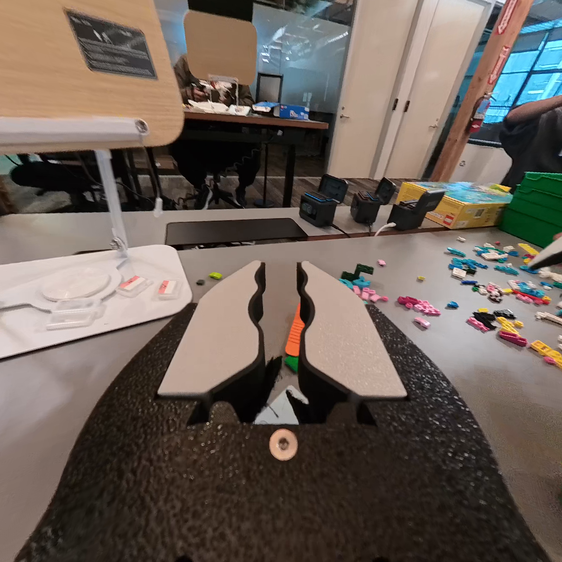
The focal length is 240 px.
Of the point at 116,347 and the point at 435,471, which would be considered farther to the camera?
the point at 116,347

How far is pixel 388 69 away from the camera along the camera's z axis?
3.48 m

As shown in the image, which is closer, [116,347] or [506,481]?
[506,481]

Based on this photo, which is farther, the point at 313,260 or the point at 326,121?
the point at 326,121

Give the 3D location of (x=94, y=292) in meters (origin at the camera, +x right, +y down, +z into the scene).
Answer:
(-0.207, 0.013, 0.263)

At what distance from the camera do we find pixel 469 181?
3.78 metres

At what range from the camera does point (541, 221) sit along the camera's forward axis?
50.5 cm

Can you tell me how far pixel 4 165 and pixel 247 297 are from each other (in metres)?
3.58

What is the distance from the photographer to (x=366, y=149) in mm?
4102

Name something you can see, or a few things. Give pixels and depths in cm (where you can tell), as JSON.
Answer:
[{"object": "orange brick separator", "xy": [294, 331]}, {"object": "desk", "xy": [468, 363], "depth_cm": 24.1}]

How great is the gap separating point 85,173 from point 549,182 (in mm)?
2255

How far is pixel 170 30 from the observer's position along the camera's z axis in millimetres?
2599

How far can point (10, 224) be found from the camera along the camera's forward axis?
1.276 ft

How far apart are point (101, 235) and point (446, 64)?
549.2cm

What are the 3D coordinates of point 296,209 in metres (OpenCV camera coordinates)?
(0.038, -0.176, 0.579)

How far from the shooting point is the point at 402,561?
37 mm

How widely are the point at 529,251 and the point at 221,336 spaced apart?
2.203 ft

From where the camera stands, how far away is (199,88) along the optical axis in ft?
4.63
